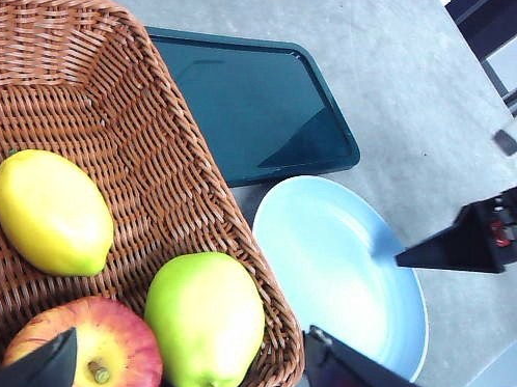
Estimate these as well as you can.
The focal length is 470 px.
- sideways and up-down gripper shift to the red apple at (97, 370): left 44 mm, then down 56 mm
- the yellow lemon at (53, 211) side relative to gripper (left/right): left
- left/right shift for the green stemmed fruit at (207, 320): right 7 mm
- gap fingertips the brown wicker basket at (164, 186): 225 mm
